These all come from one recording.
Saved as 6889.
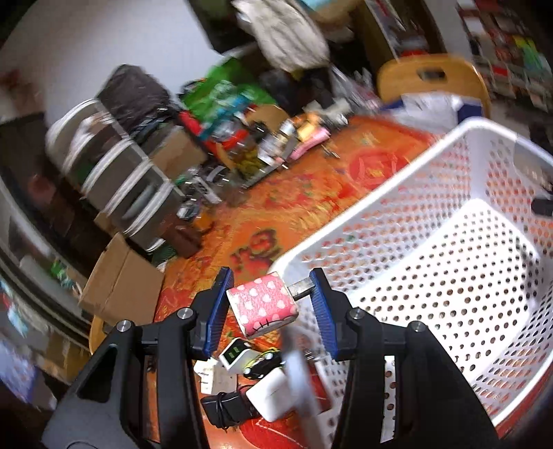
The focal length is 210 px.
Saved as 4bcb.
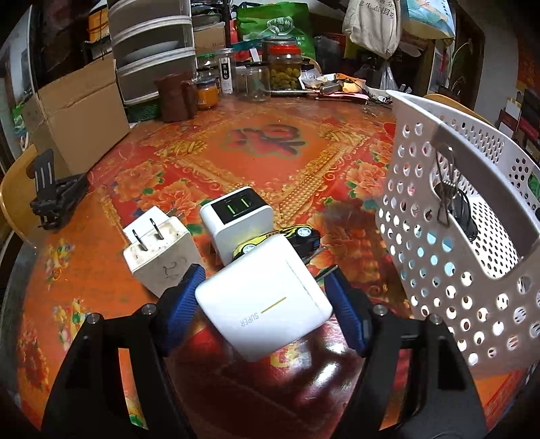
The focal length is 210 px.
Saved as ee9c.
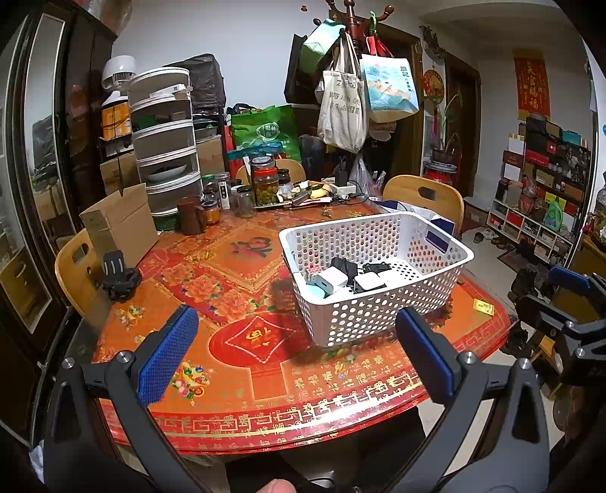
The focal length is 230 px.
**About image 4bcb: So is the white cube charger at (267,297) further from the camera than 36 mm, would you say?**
yes

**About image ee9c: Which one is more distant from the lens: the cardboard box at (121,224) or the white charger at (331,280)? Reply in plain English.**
My answer is the cardboard box.

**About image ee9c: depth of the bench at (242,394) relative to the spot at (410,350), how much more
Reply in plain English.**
That's about 183 mm.

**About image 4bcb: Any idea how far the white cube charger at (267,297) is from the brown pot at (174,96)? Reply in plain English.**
Looks like 456 mm.

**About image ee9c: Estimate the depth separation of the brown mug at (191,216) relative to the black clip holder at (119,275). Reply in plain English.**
Roughly 264 mm farther from the camera.

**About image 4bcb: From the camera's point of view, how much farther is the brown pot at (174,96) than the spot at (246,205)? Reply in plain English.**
It's 230 mm farther away.

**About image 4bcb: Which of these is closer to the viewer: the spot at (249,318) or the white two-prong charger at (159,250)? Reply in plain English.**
The closer one is the spot at (249,318).

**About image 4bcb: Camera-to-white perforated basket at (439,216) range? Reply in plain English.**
Maybe 84 mm.

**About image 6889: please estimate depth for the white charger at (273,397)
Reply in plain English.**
Depth: 182 mm.

